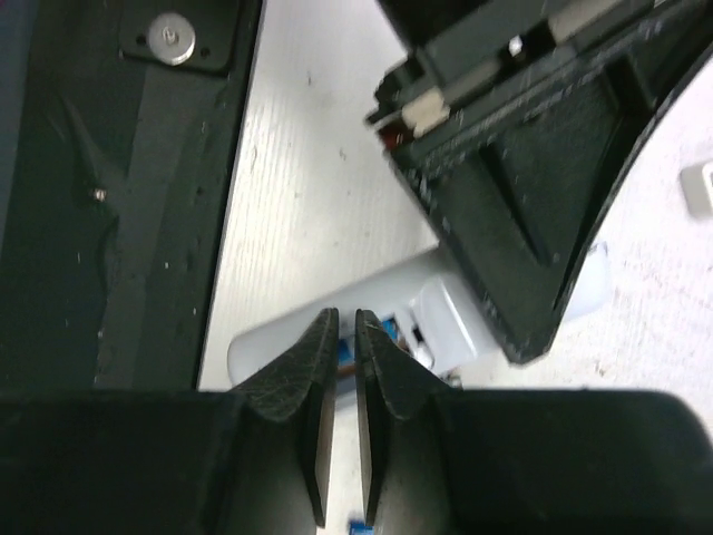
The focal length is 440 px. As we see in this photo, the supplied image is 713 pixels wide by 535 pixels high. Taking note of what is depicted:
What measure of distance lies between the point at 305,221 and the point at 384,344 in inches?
7.41

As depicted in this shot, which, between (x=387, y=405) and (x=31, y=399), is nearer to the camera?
(x=31, y=399)

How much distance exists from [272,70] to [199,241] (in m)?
0.120

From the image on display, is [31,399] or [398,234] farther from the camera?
[398,234]

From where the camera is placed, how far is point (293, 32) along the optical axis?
281 millimetres

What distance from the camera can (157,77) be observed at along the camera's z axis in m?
0.278

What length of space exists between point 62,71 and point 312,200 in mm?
178

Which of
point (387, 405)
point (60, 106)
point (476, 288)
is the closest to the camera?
point (387, 405)

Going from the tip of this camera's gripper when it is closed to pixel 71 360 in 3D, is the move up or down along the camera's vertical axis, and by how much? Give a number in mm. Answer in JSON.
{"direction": "down", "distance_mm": 43}

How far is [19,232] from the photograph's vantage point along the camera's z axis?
278 millimetres

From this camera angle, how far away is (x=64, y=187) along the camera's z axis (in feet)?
0.913

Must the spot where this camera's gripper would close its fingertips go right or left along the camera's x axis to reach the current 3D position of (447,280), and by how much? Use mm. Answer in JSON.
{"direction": "right", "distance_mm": 33}

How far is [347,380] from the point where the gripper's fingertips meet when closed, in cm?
2.2

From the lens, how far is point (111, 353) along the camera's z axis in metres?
0.283

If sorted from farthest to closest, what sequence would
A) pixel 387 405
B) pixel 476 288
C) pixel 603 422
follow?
pixel 476 288 > pixel 387 405 > pixel 603 422

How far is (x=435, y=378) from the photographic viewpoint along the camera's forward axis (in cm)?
8.9

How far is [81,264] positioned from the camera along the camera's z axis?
281 millimetres

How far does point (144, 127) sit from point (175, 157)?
27 millimetres

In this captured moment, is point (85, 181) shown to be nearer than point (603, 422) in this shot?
No

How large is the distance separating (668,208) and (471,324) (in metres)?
0.235

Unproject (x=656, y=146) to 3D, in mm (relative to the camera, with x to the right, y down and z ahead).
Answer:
(204, -81, 293)

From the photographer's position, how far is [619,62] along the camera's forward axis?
0.108m

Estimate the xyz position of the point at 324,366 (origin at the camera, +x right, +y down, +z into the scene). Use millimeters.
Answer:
(-7, 23, 99)

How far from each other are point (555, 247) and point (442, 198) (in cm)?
4.0

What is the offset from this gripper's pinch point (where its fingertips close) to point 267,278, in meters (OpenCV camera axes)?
(-0.053, -0.011, 0.138)

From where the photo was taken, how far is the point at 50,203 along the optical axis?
0.278 meters

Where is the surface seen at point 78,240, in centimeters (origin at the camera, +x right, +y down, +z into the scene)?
(-17.7, -1.7, 28.0)
